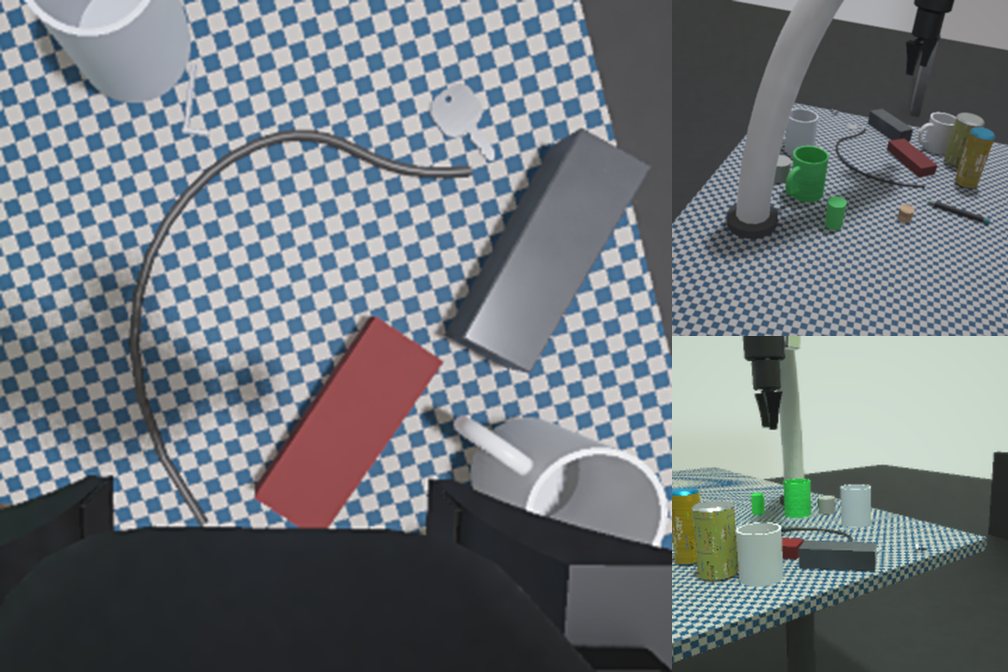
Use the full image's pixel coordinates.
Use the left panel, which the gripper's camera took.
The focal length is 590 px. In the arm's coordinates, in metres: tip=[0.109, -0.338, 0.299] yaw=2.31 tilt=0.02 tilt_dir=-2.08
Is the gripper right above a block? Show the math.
Block: pixel (347, 427)
Where the gripper would land: (272, 386)
Gap right in the picture ≈ 0.046 m
Gap up in the picture ≈ -0.021 m
Picture right, in the arm's axes = (cos(yaw), sin(yaw)) = (cos(2.31), sin(2.31)) = (-0.674, 0.739)
Picture up, in the arm's axes = (-sin(yaw), cos(yaw)) = (-0.739, -0.674)
Move = gap right × picture right + gap up × picture up = 0.046 × (-0.674, 0.739) + (-0.021) × (-0.739, -0.674) = (-0.015, 0.048) m
Goal = tip + move = (0.109, -0.338) + (-0.015, 0.048) = (0.094, -0.290) m
Distance to move = √((-0.015)² + 0.048²) = 0.050 m
Lined up (within 0.02 m)? 0.050 ≥ 0.02, so no
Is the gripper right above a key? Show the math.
Key: pixel (461, 116)
Where the gripper would land: (272, 386)
Gap right in the picture ≈ 0.113 m
Gap up in the picture ≈ 0.167 m
Picture right, in the arm's axes = (cos(yaw), sin(yaw)) = (cos(2.31), sin(2.31)) = (-0.674, 0.739)
Picture up, in the arm's axes = (-sin(yaw), cos(yaw)) = (-0.739, -0.674)
Move = gap right × picture right + gap up × picture up = 0.113 × (-0.674, 0.739) + 0.167 × (-0.739, -0.674) = (-0.200, -0.029) m
Goal = tip + move = (0.109, -0.338) + (-0.200, -0.029) = (-0.091, -0.367) m
Distance to move = √((-0.200)² + (-0.029)²) = 0.202 m
Lined up (within 0.02 m)? 0.202 ≥ 0.02, so no
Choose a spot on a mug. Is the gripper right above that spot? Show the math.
Mug: pixel (125, 48)
Where the gripper would land: (272, 386)
Gap right in the picture ≈ -0.075 m
Gap up in the picture ≈ 0.178 m
Picture right, in the arm's axes = (cos(yaw), sin(yaw)) = (cos(2.31), sin(2.31)) = (-0.674, 0.739)
Picture up, in the arm's axes = (-sin(yaw), cos(yaw)) = (-0.739, -0.674)
Move = gap right × picture right + gap up × picture up = -0.075 × (-0.674, 0.739) + 0.178 × (-0.739, -0.674) = (-0.081, -0.175) m
Goal = tip + move = (0.109, -0.338) + (-0.081, -0.175) = (0.028, -0.513) m
Distance to move = √((-0.081)² + (-0.175)²) = 0.193 m
Lined up (within 0.02 m)? 0.193 ≥ 0.02, so no
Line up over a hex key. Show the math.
Hex key: pixel (189, 105)
Where the gripper would land: (272, 386)
Gap right in the picture ≈ -0.053 m
Gap up in the picture ≈ 0.172 m
Picture right, in the arm's axes = (cos(yaw), sin(yaw)) = (cos(2.31), sin(2.31)) = (-0.674, 0.739)
Picture up, in the arm's axes = (-sin(yaw), cos(yaw)) = (-0.739, -0.674)
Move = gap right × picture right + gap up × picture up = -0.053 × (-0.674, 0.739) + 0.172 × (-0.739, -0.674) = (-0.091, -0.155) m
Goal = tip + move = (0.109, -0.338) + (-0.091, -0.155) = (0.018, -0.493) m
Distance to move = √((-0.091)² + (-0.155)²) = 0.180 m
Lined up before moving (within 0.02 m)? 0.180 ≥ 0.02, so no
